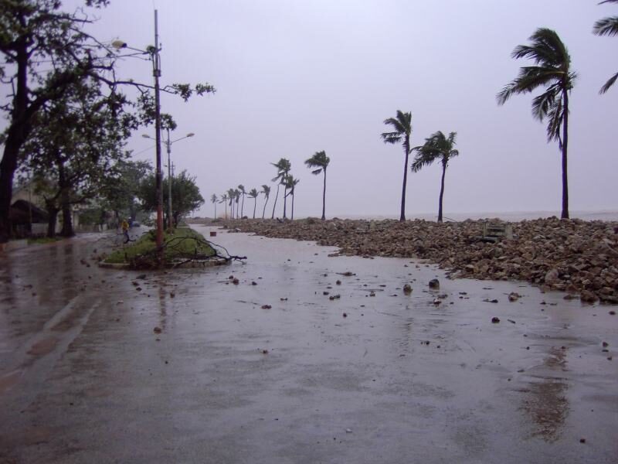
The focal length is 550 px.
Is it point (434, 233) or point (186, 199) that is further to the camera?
point (186, 199)

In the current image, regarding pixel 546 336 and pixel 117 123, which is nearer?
pixel 546 336

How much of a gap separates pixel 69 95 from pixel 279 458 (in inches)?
690

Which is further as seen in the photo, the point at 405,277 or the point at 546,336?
the point at 405,277

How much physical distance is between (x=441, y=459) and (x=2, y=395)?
4.26 meters

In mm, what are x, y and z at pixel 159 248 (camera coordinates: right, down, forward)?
(-5251, 583, 19391)

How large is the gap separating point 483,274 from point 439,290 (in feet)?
11.6

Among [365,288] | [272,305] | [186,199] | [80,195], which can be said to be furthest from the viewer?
[186,199]

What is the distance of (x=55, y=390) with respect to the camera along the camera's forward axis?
18.3 feet

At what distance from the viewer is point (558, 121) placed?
2609 centimetres

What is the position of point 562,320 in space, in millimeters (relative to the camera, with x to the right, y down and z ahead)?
(4350, 1516, 9461)

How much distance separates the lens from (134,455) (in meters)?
4.02

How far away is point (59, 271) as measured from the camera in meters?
18.5

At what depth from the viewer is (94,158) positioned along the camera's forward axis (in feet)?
59.6

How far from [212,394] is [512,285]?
11.1 metres

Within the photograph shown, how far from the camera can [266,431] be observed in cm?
451

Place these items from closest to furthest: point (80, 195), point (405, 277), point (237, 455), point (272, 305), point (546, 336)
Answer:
1. point (237, 455)
2. point (546, 336)
3. point (272, 305)
4. point (405, 277)
5. point (80, 195)

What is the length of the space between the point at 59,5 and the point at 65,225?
3795 cm

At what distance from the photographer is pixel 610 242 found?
15977mm

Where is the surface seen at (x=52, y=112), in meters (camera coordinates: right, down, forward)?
(-8.05, -3.75, 17.34)

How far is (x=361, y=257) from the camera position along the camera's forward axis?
2580 cm

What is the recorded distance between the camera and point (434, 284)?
14.1 m

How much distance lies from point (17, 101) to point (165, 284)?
11.1 meters
